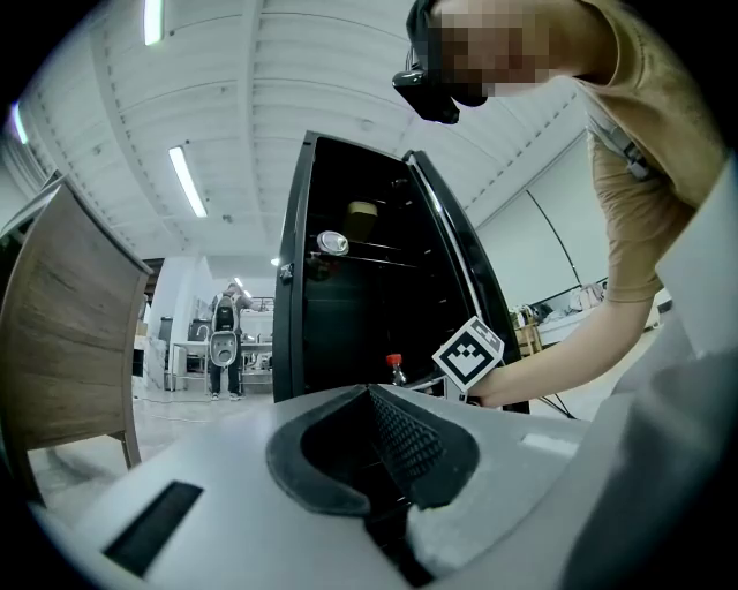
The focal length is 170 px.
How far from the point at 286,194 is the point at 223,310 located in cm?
182.7

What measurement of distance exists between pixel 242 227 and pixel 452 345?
11.291ft

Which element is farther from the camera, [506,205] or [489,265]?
[506,205]

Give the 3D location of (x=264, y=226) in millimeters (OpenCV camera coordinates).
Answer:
(-1806, -1186, 2584)

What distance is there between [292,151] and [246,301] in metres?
2.018

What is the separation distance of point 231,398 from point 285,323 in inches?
88.32

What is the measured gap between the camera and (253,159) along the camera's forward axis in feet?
5.190

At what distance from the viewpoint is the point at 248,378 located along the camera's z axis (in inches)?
81.92

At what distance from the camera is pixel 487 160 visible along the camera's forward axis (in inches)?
86.03

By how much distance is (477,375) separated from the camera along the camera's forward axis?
0.183 m

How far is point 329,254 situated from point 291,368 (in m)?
0.197

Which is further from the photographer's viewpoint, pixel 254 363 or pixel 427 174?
pixel 254 363

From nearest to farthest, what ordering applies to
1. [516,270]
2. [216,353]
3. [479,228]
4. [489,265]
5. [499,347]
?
[499,347] < [489,265] < [216,353] < [516,270] < [479,228]

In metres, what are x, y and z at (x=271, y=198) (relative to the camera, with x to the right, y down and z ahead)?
(-1.491, -1.464, 2.213)

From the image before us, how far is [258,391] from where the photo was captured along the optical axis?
2.033m

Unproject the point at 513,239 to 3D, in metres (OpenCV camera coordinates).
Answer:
(2.800, -1.118, 2.765)

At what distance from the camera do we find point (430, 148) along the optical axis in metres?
1.923

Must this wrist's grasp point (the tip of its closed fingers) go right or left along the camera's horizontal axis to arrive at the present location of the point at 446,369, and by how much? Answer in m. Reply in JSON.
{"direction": "right", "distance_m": 0.090}

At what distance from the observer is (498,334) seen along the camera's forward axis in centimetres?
28.4

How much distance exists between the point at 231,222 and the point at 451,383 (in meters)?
3.467

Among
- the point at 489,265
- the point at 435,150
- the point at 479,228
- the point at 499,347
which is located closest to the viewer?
the point at 499,347

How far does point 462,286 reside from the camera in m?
0.348

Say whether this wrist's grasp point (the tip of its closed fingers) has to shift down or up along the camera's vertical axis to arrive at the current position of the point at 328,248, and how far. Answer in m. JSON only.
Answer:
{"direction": "up", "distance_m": 0.138}

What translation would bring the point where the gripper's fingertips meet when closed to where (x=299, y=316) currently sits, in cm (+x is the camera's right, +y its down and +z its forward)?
(-9.3, -2.9, 8.7)

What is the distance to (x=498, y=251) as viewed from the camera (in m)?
3.066

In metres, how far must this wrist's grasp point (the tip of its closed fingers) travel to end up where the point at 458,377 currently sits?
0.141

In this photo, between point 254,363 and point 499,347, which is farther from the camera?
point 254,363
